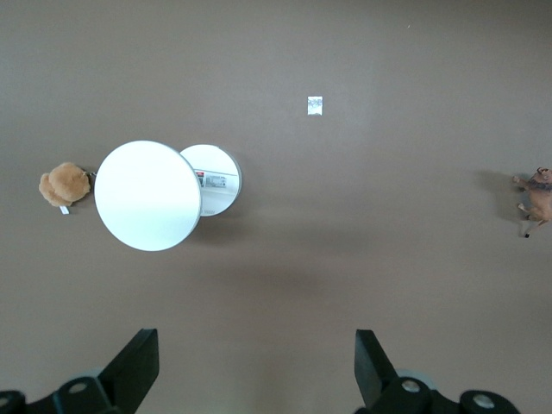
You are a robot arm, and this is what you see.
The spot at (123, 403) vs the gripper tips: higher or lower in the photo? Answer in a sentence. The spot at (123, 403) is lower in the photo.
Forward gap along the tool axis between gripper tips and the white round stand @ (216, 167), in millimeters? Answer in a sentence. Depth-wise, along the approach, the white round stand @ (216, 167) lies in front of the fingers by 391 millimeters.
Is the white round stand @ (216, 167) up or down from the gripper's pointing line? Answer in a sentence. For pointing at the white round stand @ (216, 167), the required vertical shift in the gripper frame is up.
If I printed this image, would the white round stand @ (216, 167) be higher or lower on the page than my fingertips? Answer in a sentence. The white round stand @ (216, 167) is higher in the image.
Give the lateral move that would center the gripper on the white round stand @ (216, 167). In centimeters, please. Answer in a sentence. The off-center distance of the white round stand @ (216, 167) from the gripper centerline is 9.2 centimeters to the left.
